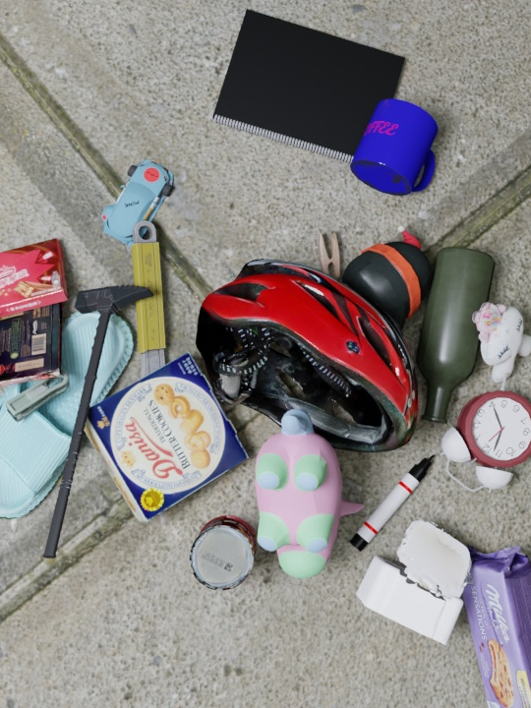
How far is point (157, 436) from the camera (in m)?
1.013
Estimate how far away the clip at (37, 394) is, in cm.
100.6
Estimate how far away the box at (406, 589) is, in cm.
103.9
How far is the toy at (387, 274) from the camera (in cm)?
106.9
